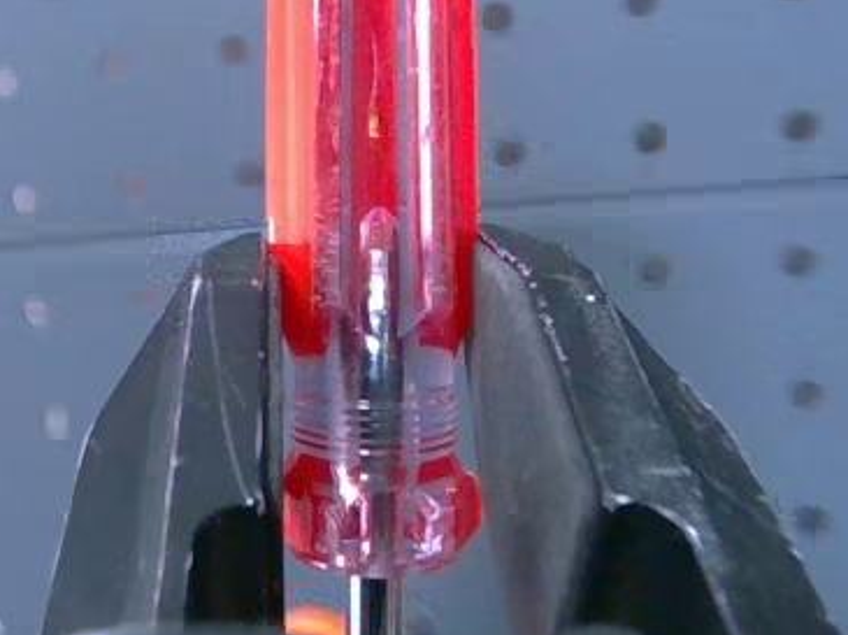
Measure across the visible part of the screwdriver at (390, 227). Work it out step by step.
Actual size ≈ 2.3 cm
Edges: (268, 229), (477, 226)
Size in the image = √((477 − 268)² + (229 − 226)²) = 209 px
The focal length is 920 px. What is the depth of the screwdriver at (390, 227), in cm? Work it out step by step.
Depth = focal length × actual size ÷ size in the image = 920 × 2.3 ÷ 209 = 10.1 cm
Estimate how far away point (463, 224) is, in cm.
10.1
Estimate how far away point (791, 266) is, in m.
0.179
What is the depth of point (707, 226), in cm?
18.0
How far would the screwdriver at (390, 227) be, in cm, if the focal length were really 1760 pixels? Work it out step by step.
Depth = focal length × actual size ÷ size in the image = 1760 × 2.3 ÷ 209 = 19.4 cm
